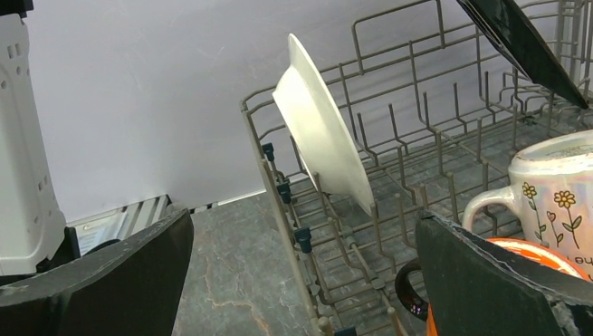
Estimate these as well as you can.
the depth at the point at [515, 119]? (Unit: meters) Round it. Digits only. 0.54
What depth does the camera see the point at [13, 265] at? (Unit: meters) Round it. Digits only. 0.32
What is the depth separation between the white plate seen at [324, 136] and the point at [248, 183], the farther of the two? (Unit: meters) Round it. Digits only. 0.35
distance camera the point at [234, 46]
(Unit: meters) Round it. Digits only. 0.59
